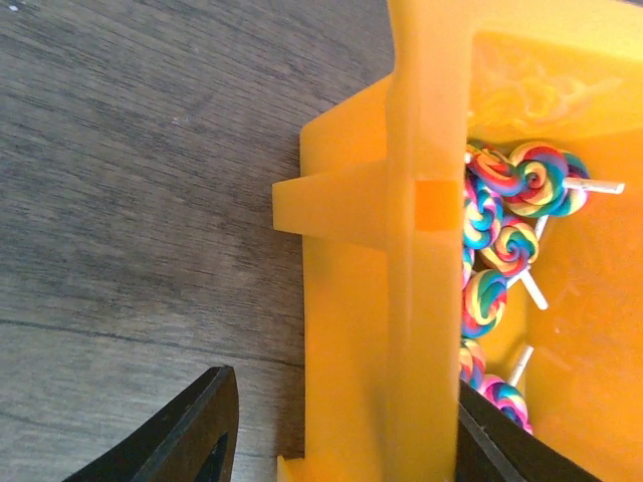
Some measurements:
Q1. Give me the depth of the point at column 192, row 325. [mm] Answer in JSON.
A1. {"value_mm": 121}

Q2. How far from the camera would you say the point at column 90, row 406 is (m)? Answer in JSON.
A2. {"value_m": 0.112}

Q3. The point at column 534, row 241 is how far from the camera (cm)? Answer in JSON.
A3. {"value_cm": 15.3}

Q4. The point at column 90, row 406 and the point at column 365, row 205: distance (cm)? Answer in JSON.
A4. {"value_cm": 10.2}

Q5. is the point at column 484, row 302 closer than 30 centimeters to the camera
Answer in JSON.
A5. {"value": true}

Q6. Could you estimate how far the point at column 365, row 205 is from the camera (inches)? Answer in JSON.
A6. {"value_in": 2.7}

